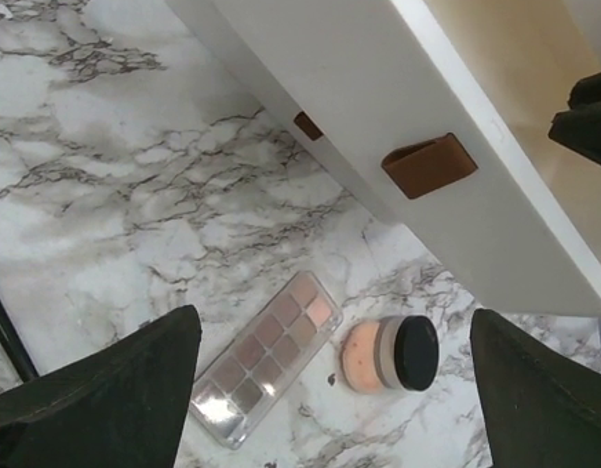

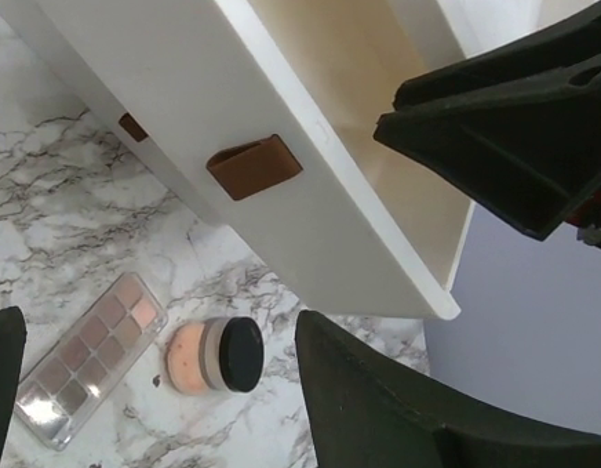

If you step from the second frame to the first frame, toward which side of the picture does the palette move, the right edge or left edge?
Right edge
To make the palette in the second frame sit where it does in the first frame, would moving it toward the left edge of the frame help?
No
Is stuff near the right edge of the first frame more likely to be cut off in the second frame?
No
